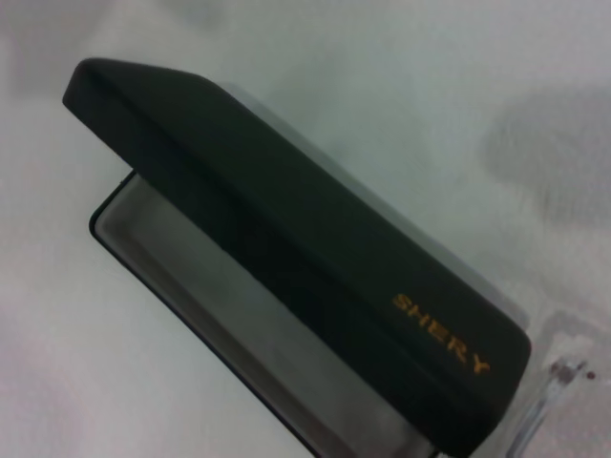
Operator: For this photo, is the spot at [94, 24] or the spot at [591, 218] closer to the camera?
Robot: the spot at [591, 218]
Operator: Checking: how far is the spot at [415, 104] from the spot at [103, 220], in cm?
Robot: around 14.4 cm
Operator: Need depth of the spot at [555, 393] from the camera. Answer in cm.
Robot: around 20.4 cm
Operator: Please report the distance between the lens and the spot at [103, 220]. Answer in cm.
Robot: around 25.8 cm
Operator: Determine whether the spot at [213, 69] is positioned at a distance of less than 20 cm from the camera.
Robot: no
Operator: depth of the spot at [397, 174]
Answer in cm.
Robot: around 22.8 cm
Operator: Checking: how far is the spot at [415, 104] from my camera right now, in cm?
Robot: around 23.2 cm
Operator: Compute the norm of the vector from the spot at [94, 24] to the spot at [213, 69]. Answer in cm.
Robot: around 7.4 cm
